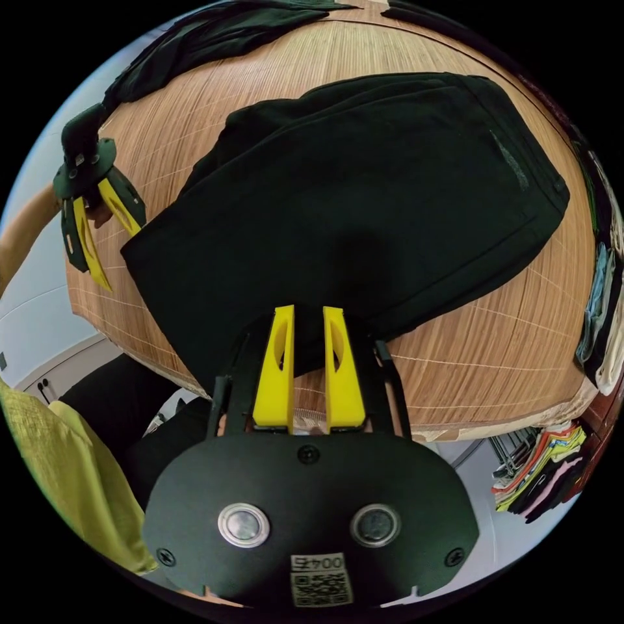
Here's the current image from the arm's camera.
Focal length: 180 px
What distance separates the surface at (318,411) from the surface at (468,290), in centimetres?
23.0

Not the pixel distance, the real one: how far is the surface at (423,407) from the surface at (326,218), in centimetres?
25.5

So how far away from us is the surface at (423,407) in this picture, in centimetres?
19.9

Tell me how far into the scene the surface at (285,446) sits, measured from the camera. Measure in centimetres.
4.6

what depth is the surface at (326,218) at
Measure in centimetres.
14.4

